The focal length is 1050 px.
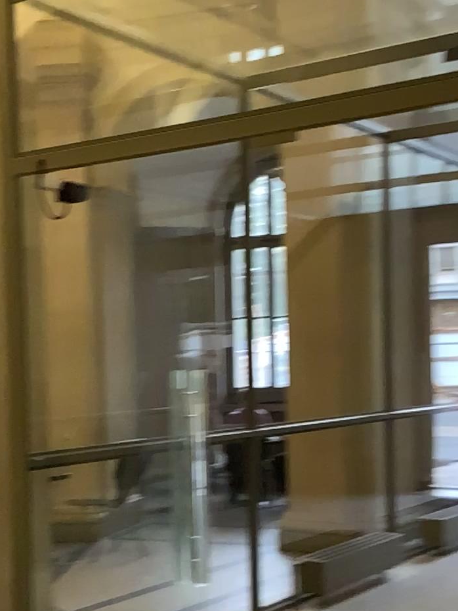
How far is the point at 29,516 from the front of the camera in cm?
465

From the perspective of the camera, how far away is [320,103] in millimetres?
3858

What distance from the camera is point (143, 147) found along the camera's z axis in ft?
14.3

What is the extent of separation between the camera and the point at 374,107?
3.74m
